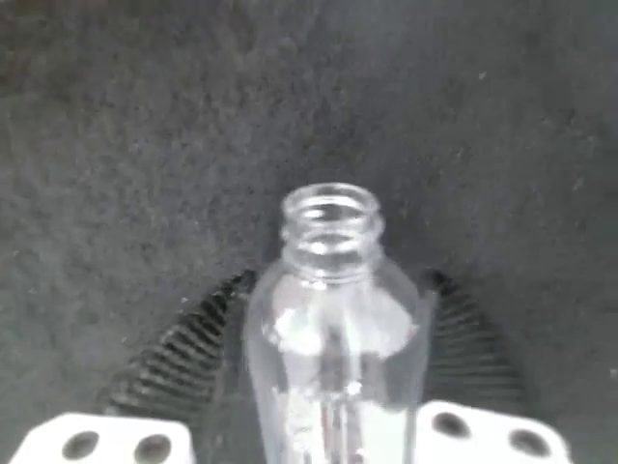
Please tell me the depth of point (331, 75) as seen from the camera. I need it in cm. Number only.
10.9
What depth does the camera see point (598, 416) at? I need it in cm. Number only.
14.8
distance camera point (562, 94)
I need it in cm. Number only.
11.3
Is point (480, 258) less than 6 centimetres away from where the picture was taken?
No.
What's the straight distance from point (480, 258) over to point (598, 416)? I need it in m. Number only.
0.077
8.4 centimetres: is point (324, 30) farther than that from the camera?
Yes.
